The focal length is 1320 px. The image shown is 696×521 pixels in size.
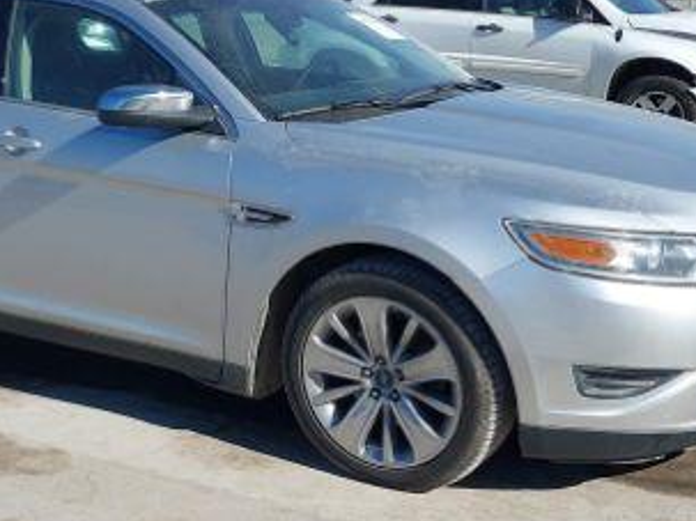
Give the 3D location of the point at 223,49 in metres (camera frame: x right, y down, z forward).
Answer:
(-0.45, -0.77, 4.81)

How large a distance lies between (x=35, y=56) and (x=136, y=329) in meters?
1.18

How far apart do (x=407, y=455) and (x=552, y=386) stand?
1.85ft

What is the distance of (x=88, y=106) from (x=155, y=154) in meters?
0.44

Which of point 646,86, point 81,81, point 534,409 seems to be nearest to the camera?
point 534,409

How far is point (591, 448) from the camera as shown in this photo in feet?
13.4

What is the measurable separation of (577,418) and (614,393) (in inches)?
5.2

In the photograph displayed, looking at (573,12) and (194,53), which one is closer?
(194,53)

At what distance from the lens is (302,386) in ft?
14.5

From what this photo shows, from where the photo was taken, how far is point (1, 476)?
14.6 ft

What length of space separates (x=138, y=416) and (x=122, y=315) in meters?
0.49

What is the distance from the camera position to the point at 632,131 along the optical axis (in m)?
4.77

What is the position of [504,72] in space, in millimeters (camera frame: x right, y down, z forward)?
(1263, -1530, 10863)

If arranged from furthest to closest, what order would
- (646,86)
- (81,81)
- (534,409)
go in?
(646,86) → (81,81) → (534,409)

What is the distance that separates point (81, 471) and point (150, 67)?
1.47 metres

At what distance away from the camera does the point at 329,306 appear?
14.1 feet

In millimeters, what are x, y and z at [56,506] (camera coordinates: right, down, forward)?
(-944, 796, 4219)

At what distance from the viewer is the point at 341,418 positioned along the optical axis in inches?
173

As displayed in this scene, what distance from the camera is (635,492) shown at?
442 cm

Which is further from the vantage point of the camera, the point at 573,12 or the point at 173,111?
the point at 573,12

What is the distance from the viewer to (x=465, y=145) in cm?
436

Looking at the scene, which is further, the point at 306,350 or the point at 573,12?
the point at 573,12

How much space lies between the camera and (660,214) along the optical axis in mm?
4030
